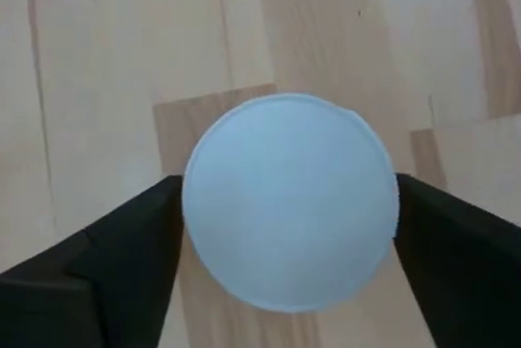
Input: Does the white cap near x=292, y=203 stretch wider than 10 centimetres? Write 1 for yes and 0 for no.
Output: 0
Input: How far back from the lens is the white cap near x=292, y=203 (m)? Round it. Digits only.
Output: 0.09
